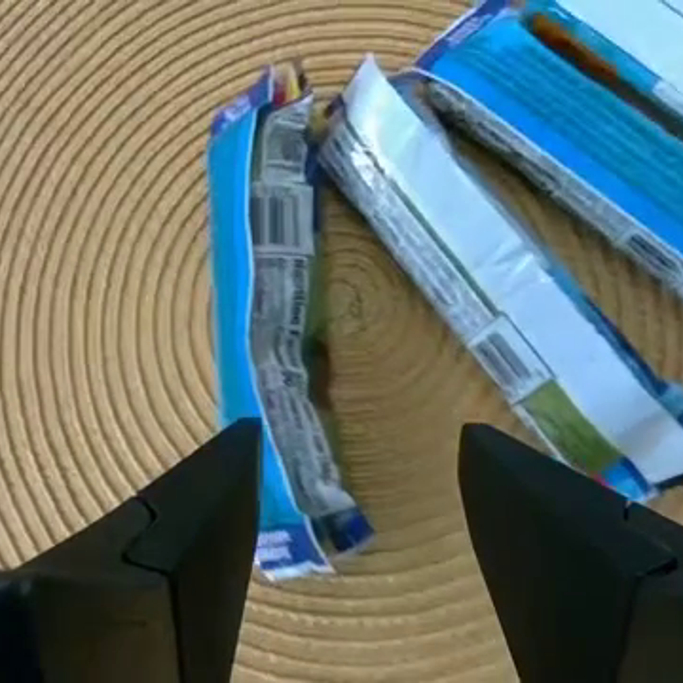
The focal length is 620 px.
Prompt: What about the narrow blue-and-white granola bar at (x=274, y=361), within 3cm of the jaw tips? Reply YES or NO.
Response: NO

